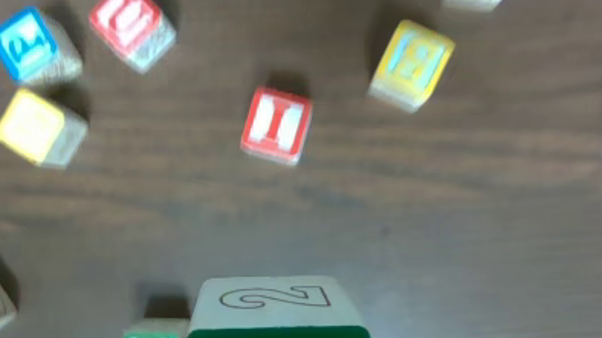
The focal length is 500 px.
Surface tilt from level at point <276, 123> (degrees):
2
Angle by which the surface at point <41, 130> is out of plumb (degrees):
88
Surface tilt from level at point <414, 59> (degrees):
0
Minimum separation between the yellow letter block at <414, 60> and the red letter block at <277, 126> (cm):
3.4
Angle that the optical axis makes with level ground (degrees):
86
